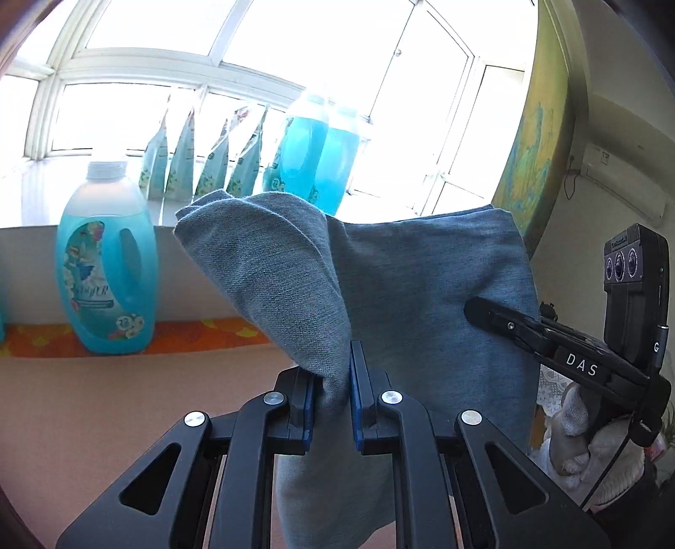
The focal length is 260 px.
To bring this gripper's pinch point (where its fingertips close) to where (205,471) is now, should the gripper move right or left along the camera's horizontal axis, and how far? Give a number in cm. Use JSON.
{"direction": "left", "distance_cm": 3.4}

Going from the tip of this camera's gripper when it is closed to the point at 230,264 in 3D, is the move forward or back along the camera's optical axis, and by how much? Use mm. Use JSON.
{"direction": "back", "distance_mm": 41}

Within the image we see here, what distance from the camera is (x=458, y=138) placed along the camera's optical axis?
1.391 m

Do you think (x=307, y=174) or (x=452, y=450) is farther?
(x=307, y=174)

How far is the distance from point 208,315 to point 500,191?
2.978 feet

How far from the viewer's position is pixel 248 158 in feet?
1.411

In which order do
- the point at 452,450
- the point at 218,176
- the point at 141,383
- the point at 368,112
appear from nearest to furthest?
1. the point at 452,450
2. the point at 141,383
3. the point at 218,176
4. the point at 368,112

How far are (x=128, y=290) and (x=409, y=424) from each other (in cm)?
32.9

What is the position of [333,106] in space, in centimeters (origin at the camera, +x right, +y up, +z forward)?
(0.1, 33.2, 41.9)

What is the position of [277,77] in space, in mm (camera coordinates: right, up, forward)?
(-213, 770, 755)

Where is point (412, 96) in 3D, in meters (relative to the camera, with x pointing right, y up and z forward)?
(0.454, 1.053, 1.168)

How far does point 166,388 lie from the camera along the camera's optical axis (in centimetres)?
26.7

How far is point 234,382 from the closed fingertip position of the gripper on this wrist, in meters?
0.261

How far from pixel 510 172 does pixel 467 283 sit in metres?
0.823

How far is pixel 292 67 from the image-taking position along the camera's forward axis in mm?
776

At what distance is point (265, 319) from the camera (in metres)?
0.091

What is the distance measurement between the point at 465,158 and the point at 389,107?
0.627 m

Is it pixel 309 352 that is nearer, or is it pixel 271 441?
pixel 271 441

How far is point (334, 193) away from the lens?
484 millimetres

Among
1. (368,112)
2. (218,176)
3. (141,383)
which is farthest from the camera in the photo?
(368,112)

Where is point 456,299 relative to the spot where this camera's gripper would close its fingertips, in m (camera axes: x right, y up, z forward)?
(0.088, 0.021, 0.042)

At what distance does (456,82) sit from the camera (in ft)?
3.971

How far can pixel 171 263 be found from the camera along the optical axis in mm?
322

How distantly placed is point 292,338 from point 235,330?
14.51 inches

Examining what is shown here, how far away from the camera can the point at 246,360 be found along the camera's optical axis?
37.0cm

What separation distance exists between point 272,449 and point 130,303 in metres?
0.305

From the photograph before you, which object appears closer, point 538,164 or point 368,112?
point 538,164
